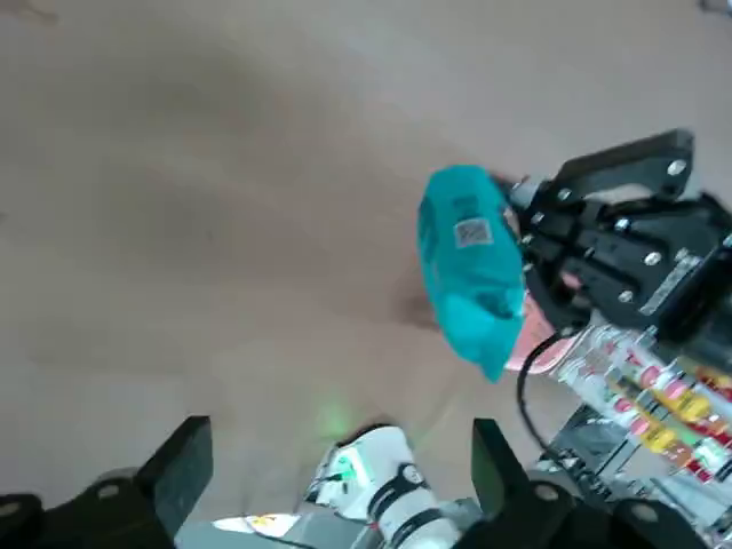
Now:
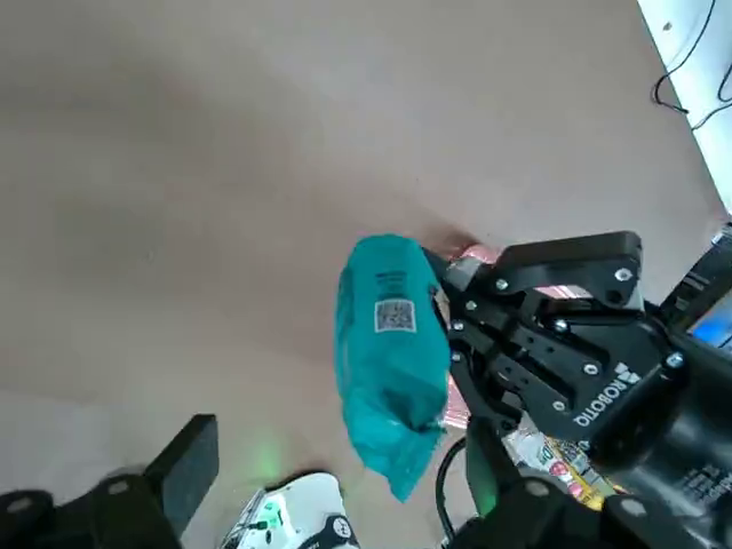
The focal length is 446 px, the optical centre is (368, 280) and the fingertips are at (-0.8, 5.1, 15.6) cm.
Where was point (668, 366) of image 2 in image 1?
[724, 247]
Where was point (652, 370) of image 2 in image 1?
[710, 252]
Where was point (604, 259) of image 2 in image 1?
[657, 157]
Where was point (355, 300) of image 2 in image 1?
[436, 223]
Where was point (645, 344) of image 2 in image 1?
[703, 230]
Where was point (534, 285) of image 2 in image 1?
[593, 191]
